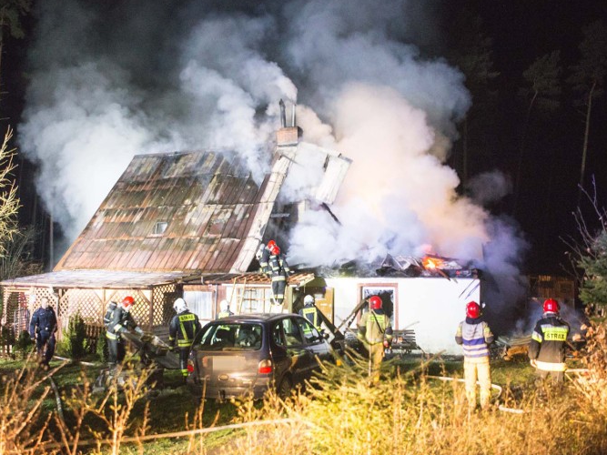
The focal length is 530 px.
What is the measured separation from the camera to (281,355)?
7.94 meters

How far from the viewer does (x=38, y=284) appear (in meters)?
15.2

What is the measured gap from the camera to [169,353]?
1213 centimetres

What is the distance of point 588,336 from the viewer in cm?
729

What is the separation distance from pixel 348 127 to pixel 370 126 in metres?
1.00

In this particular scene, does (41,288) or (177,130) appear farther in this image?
(177,130)

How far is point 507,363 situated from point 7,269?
2099 centimetres

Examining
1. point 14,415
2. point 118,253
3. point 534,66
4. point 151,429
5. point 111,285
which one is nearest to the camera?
point 14,415

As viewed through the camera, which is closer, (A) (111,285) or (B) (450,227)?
(A) (111,285)

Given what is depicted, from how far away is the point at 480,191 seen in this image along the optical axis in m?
35.8

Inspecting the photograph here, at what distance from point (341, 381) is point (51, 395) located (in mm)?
7072

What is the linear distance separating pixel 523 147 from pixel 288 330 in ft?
103

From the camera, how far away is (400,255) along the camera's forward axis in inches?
622

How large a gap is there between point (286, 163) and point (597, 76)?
73.3 feet

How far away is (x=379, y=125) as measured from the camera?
62.9 feet

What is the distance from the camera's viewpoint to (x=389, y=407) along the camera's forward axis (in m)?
4.55

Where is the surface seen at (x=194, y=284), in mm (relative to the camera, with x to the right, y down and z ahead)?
(-3139, 1631, 15237)

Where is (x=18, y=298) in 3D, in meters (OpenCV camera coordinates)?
(-9.47, 2.34, 17.44)

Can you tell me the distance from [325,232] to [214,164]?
551 cm

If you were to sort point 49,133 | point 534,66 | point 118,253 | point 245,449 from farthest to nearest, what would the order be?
point 534,66 → point 49,133 → point 118,253 → point 245,449

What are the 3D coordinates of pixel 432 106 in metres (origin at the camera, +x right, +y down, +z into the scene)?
(5.19, -4.85, 21.58)

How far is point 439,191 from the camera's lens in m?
19.0

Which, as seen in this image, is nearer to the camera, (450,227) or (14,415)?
(14,415)
